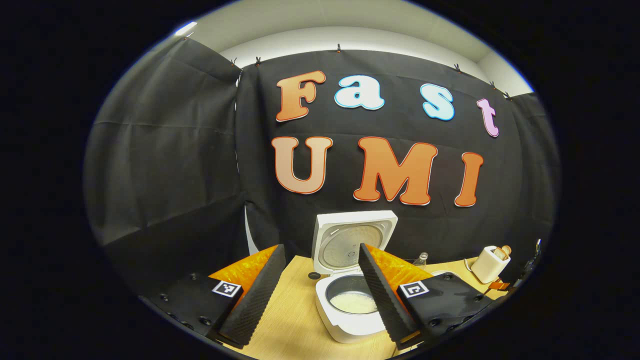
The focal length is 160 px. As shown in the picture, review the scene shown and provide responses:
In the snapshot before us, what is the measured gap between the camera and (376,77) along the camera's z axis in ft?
1.947

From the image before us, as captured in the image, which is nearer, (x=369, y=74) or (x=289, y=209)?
(x=369, y=74)

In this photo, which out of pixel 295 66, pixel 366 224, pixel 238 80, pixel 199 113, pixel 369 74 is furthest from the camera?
pixel 238 80

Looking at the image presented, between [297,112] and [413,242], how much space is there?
94.6 cm

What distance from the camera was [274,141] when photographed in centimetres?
80.2

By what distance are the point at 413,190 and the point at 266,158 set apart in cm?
78.7

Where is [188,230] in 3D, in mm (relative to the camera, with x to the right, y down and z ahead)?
(-554, 235, 481)

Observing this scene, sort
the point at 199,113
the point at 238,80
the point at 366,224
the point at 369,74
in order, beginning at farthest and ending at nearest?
1. the point at 238,80
2. the point at 369,74
3. the point at 199,113
4. the point at 366,224

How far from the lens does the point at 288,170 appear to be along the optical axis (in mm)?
807

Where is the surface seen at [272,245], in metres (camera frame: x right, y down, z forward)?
(-0.324, 0.500, 1.004)

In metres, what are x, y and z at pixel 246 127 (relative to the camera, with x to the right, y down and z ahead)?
(-0.431, -0.369, 0.831)

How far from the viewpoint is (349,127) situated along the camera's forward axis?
67.2 centimetres

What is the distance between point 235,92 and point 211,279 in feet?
3.757

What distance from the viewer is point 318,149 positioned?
2.386 ft

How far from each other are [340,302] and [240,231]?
0.721 meters

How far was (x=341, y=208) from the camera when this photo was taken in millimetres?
746

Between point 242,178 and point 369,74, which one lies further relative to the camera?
point 242,178

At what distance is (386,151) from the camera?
0.630 meters

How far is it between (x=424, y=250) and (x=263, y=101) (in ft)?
4.315

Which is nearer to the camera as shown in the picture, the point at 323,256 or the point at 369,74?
the point at 323,256

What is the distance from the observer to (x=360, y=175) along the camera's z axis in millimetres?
685

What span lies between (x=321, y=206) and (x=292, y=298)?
509mm

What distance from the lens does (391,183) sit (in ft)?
2.118
